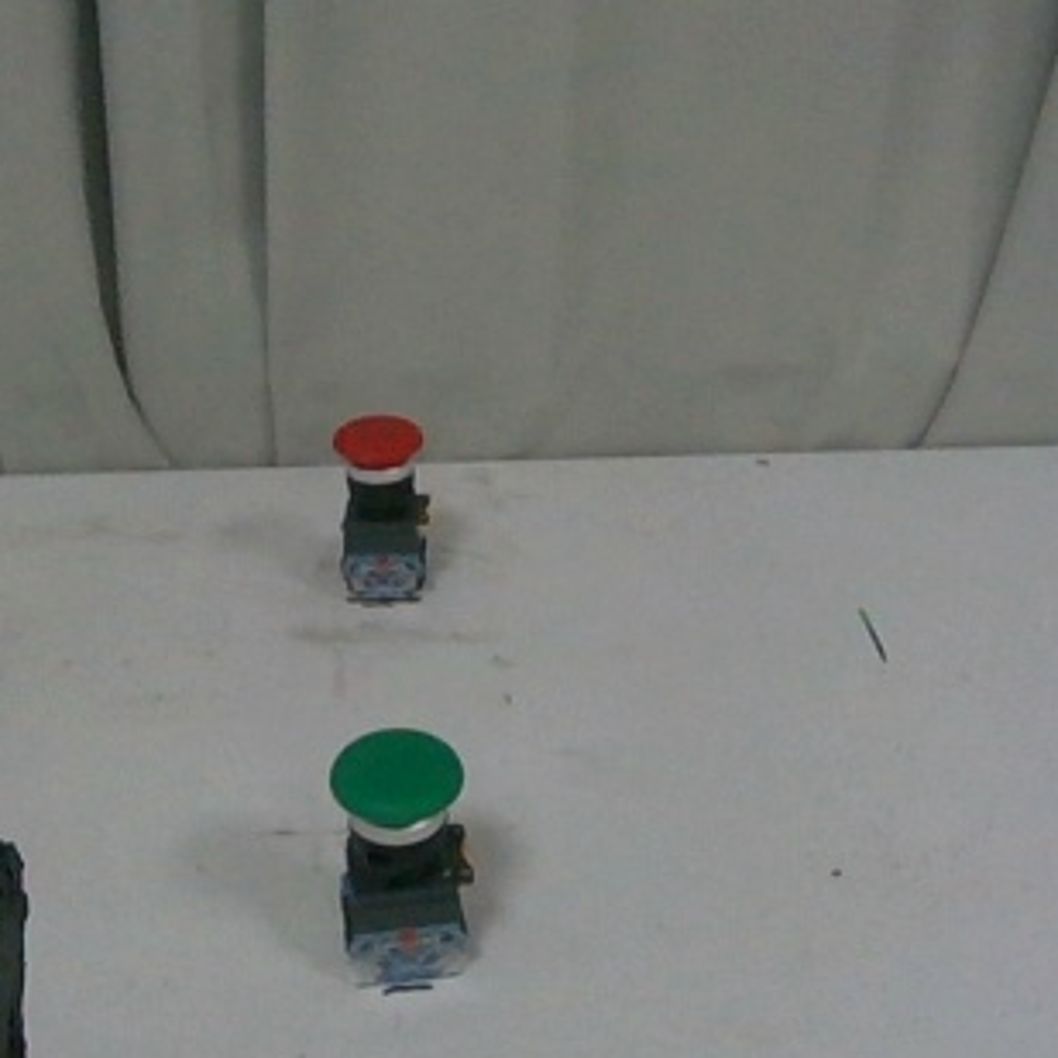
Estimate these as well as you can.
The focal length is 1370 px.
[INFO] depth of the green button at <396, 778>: 0.392 m
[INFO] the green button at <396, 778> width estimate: 0.038 m
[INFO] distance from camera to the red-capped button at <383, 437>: 0.576 m
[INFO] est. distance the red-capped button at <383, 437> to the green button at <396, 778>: 0.214 m
